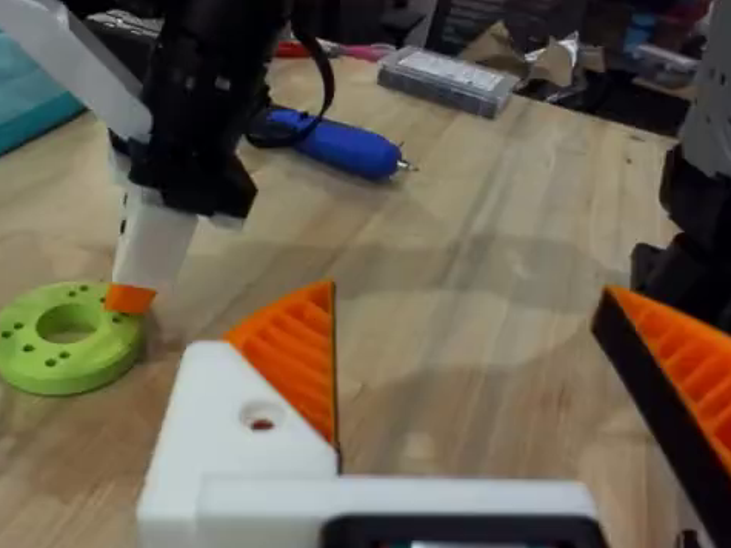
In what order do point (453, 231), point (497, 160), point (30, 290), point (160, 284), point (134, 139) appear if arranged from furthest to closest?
point (497, 160) > point (453, 231) > point (30, 290) > point (160, 284) > point (134, 139)

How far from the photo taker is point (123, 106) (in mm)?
265

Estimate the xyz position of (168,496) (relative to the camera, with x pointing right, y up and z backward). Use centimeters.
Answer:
(-3.9, -4.4, -10.9)

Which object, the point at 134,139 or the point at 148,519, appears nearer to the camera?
the point at 148,519

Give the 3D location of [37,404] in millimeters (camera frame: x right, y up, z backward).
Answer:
(-190, -75, -315)

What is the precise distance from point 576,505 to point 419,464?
0.793 ft

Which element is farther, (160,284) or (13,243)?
(13,243)

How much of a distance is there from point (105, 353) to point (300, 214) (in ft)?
0.807

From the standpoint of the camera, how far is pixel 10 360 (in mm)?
314

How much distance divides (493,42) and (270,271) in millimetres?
1342

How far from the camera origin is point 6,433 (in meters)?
0.297

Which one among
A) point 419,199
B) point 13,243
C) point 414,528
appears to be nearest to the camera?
point 414,528

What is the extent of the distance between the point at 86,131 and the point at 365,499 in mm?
605

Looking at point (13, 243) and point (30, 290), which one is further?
point (13, 243)

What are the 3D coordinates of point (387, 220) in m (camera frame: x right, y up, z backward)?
(0.021, 0.052, -0.548)

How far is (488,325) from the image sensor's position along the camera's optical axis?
0.448 meters

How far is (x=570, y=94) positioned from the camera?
1708mm

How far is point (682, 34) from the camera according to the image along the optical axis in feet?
6.291

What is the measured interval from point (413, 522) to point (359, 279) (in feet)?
1.218

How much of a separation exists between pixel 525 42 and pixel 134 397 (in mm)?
1876

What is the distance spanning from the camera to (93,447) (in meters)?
0.301

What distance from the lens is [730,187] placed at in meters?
0.390

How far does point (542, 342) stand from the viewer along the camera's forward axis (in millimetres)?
445
